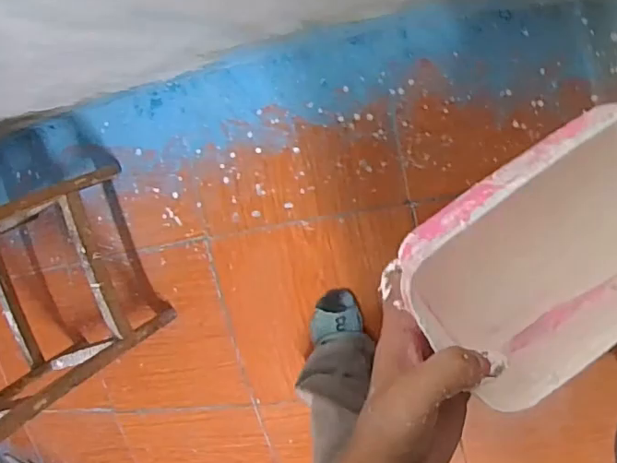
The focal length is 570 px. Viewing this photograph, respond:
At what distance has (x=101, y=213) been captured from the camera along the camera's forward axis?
47.07 inches

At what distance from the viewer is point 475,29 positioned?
884mm

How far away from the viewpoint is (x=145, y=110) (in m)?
1.096

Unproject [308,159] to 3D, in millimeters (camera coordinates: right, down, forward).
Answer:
(-2, -125, 1016)

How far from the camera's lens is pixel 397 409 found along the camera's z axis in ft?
0.897

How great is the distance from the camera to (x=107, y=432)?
1341 millimetres

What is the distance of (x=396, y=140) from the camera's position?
0.960 m

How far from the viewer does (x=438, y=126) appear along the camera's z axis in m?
0.935

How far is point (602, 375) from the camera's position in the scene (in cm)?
94.4

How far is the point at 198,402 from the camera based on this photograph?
1.220 metres
